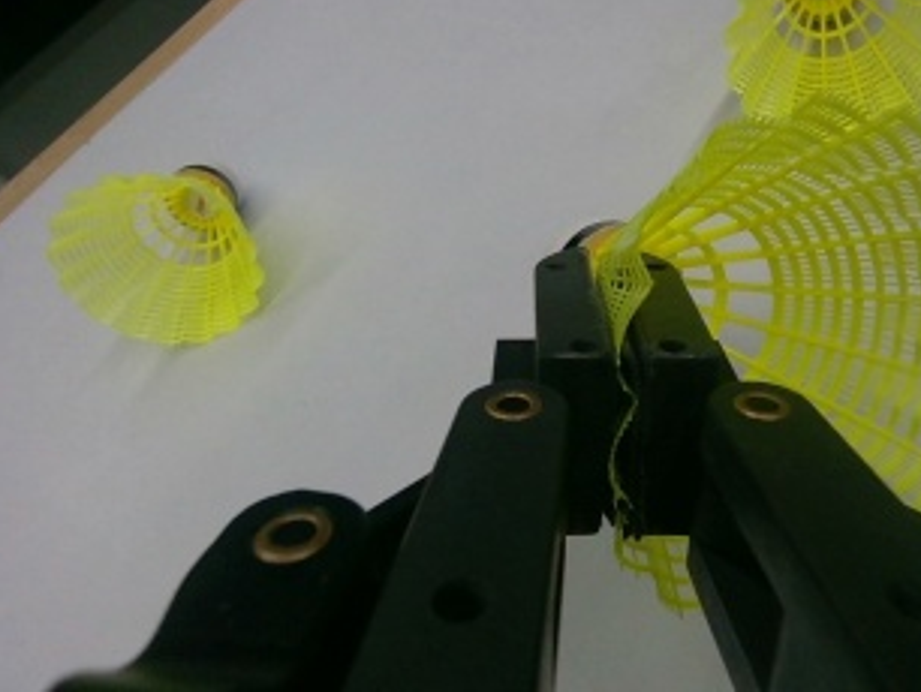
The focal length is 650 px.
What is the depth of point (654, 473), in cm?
8.7
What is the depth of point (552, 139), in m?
0.240
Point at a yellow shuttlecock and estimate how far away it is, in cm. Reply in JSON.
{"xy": [151, 251], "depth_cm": 23.8}
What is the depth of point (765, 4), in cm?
19.2
